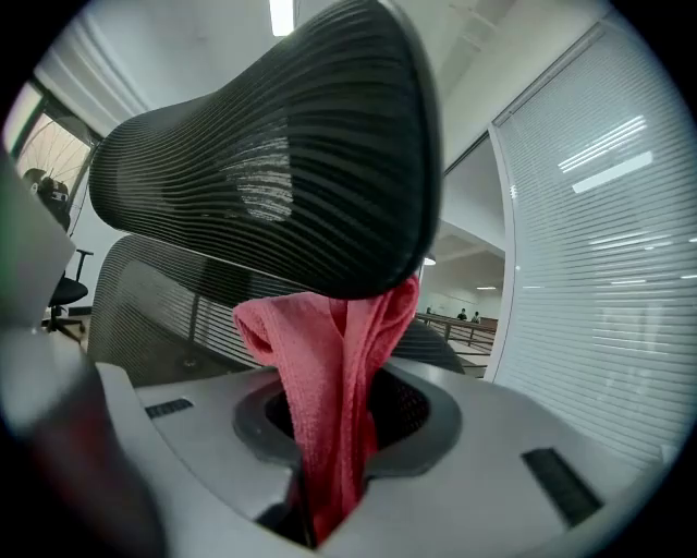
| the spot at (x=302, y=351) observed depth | 7 cm |
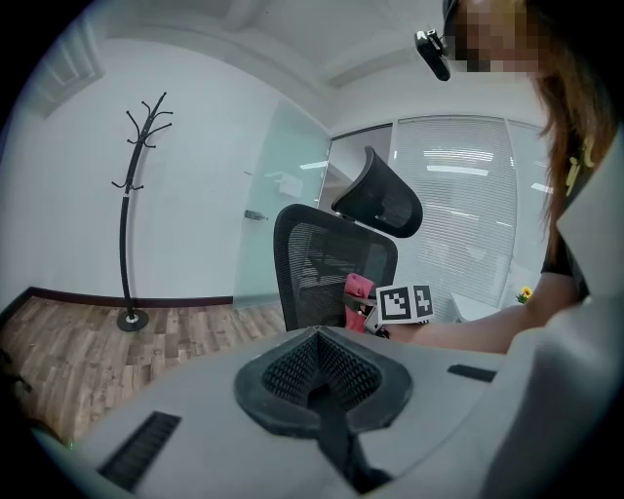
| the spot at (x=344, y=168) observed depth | 166 cm |
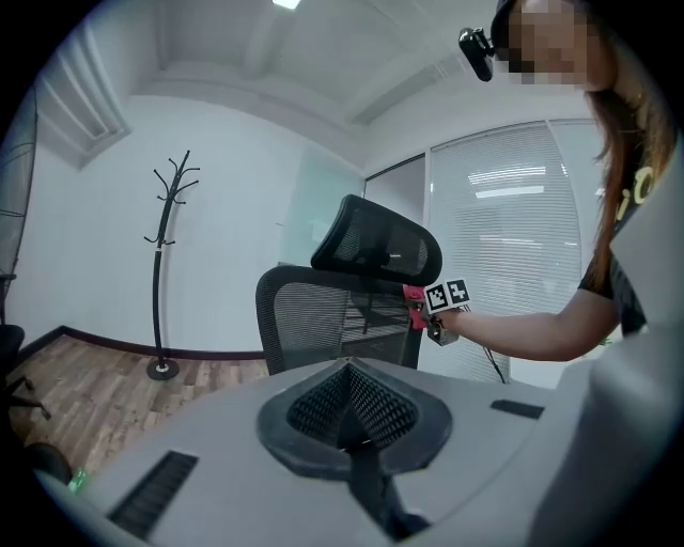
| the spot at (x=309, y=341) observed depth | 35 cm |
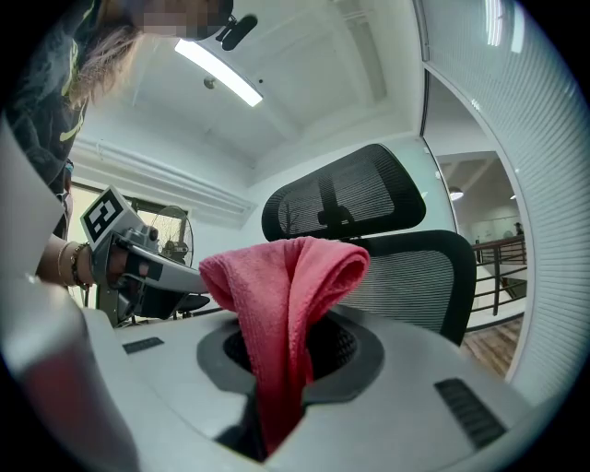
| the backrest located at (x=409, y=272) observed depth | 22 cm |
